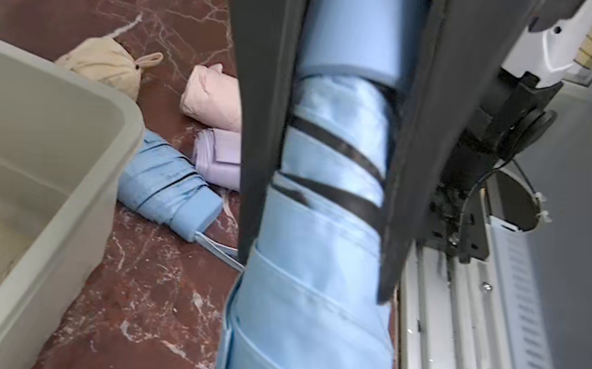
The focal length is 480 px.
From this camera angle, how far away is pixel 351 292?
0.319 ft

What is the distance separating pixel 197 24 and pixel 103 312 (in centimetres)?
43.0

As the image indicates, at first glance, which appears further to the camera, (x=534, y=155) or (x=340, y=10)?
(x=534, y=155)

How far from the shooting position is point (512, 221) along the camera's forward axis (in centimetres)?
56.9

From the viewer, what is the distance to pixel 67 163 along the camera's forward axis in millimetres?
344

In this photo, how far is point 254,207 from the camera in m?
0.109

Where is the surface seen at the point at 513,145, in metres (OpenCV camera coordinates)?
(0.189, -0.033, 0.479)

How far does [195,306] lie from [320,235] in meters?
0.313

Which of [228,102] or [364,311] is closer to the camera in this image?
[364,311]

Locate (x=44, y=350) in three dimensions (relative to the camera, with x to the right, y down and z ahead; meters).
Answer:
(-0.186, 0.116, 0.324)

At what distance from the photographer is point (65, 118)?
0.318m

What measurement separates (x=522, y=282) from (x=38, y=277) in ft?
1.495

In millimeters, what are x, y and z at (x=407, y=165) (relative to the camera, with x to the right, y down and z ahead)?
(22, -4, 105)

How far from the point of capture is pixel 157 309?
373 mm

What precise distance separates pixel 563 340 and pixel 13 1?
28.09 inches

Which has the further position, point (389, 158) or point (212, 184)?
point (212, 184)

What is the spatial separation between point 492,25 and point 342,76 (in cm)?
2.9

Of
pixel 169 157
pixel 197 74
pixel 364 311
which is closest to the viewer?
pixel 364 311

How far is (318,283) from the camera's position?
0.316 feet

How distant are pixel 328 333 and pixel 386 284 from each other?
0.061ft

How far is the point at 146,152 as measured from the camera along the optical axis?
42.3 cm

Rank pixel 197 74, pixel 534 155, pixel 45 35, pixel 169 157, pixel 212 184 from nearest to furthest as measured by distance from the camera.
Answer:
pixel 169 157, pixel 212 184, pixel 197 74, pixel 45 35, pixel 534 155

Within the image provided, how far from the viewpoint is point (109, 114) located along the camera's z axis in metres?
0.305
